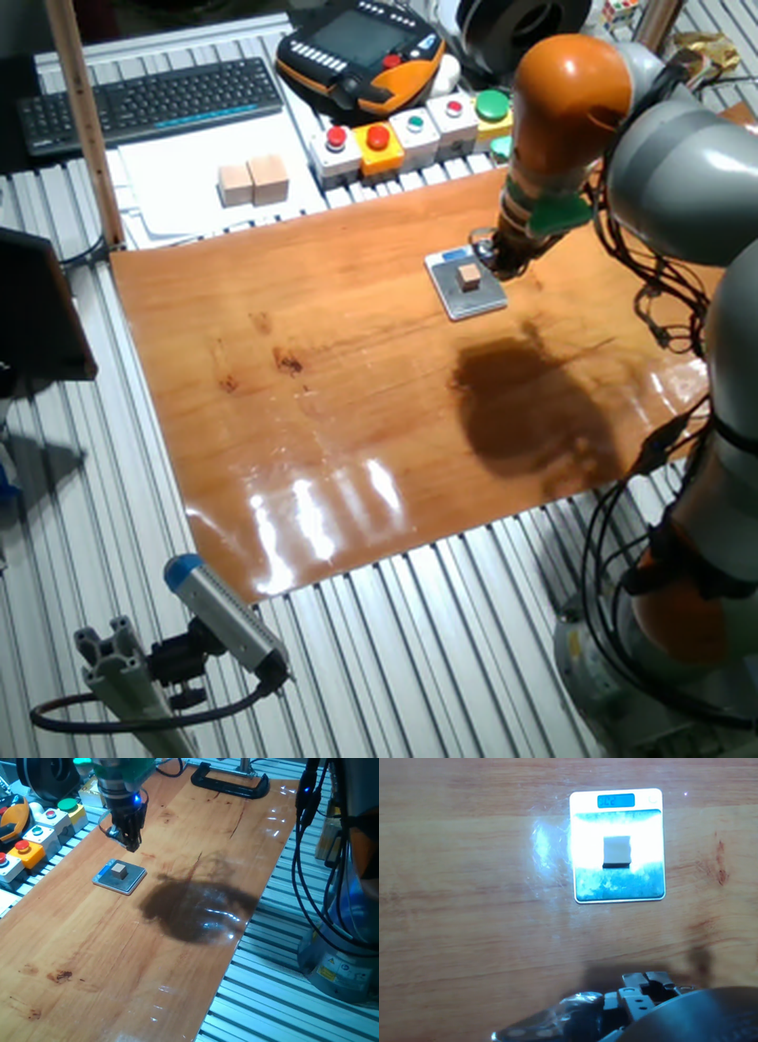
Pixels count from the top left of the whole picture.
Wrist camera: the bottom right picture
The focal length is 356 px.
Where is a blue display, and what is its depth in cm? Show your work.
Pixel: (615, 799)
Edges: (597, 801), (635, 799)
Apparent span = √((635 − 597)² + (801 − 799)²) = 38 px
True span ≈ 4.3 cm
Depth = focal length × true span ÷ apparent span = 356 × 4.3 ÷ 38 = 40.3 cm
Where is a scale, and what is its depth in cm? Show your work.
Pixel: (594, 883)
Edges: (613, 791), (619, 901)
Apparent span = √((619 − 613)² + (901 − 791)²) = 110 px
True span ≈ 12.8 cm
Depth = focal length × true span ÷ apparent span = 356 × 12.8 ÷ 110 = 41.4 cm
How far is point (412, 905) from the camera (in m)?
0.423
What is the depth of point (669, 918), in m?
0.422
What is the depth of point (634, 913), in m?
0.422
